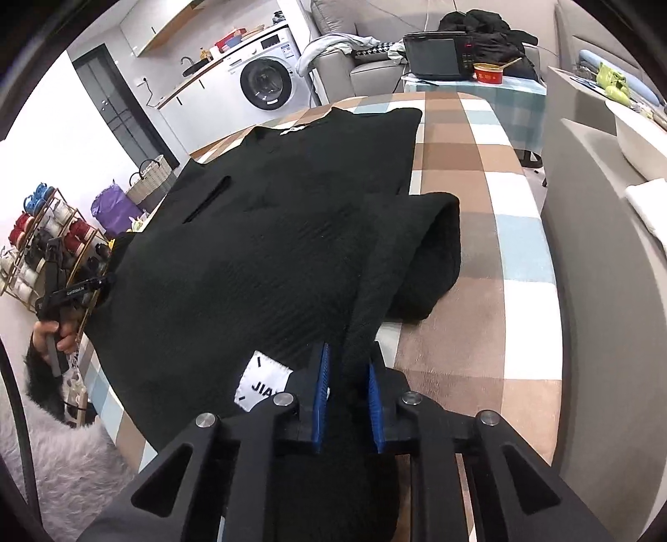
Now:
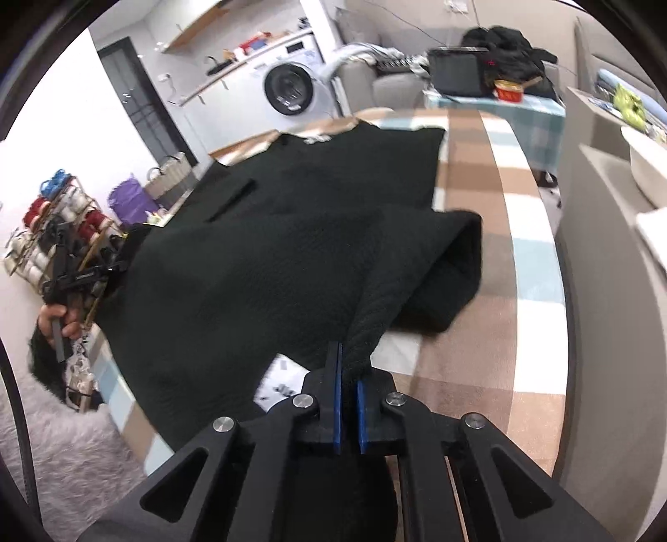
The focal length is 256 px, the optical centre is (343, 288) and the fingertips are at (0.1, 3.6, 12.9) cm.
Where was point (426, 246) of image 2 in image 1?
[407, 232]
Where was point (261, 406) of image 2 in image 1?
[241, 406]
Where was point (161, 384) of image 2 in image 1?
[149, 392]
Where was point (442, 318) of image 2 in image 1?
[425, 304]
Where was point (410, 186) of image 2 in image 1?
[387, 171]
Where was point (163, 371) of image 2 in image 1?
[151, 379]
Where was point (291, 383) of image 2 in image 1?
[268, 381]
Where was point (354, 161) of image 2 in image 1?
[328, 149]
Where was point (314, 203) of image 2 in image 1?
[288, 194]
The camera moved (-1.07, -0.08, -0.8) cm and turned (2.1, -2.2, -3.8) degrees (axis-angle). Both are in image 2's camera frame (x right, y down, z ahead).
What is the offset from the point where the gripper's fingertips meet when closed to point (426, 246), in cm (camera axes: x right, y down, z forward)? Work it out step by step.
In image 1: (407, 232)
Lens distortion: too large to triangulate
Depth by eye ≈ 13.8 cm
Right of the camera ≈ 4.7 cm
Down from the camera ≈ -2.4 cm
From the fingertips = (right, down, depth) − fingertips = (4.7, -2.4, 13.8) − (0.1, 3.6, 12.9) = (4.6, -6.0, 0.9) cm
Between the fingers? no
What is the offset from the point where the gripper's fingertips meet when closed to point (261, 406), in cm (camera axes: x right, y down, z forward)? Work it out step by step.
In image 1: (241, 406)
Lens distortion: too large to triangulate
Depth by eye ≈ 14.7 cm
Right of the camera ≈ -5.3 cm
Down from the camera ≈ 7.6 cm
From the fingertips = (right, down, depth) − fingertips = (-5.3, 7.6, 14.7) − (0.1, 3.6, 12.9) = (-5.4, 4.0, 1.8) cm
Between the fingers? no
